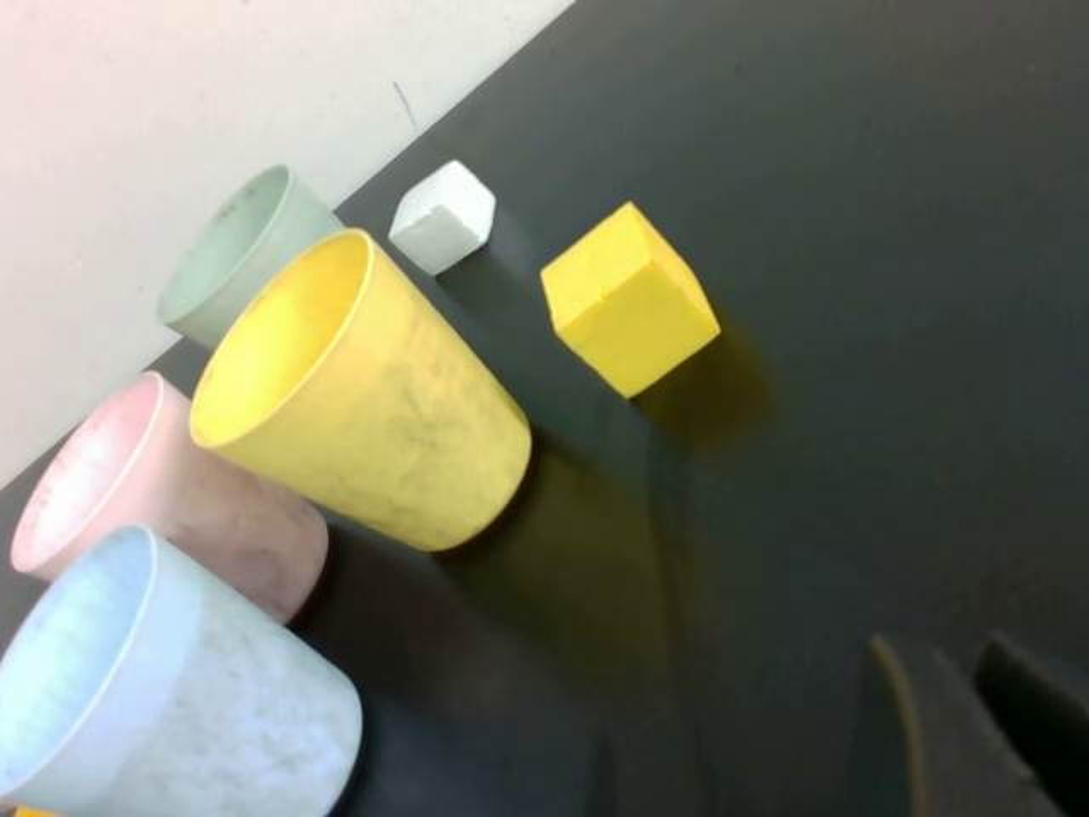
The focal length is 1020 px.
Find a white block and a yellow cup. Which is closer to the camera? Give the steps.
White block: at (444, 217), depth ≈ 44.5 cm
Yellow cup: at (342, 390), depth ≈ 27.6 cm
Comparison: 27.6 < 44.5
Closer: yellow cup
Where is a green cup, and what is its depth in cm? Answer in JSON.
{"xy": [274, 220], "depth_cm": 37.5}
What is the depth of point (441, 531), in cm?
32.3
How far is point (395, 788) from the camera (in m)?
0.29
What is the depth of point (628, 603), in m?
0.27
